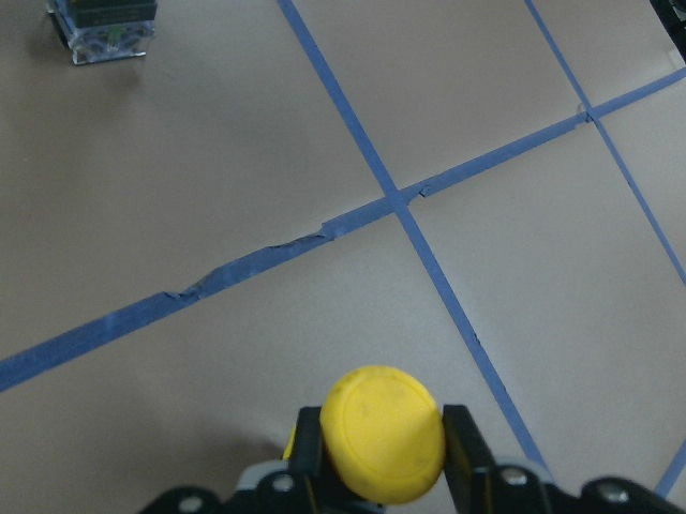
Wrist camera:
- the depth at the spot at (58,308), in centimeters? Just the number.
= 18.3
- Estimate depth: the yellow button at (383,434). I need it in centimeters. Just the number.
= 14.2
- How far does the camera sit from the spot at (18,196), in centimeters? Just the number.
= 18.8
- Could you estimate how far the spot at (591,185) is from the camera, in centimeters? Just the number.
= 37.3
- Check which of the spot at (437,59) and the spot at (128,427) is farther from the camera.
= spot at (437,59)
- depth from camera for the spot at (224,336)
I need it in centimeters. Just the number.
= 20.9
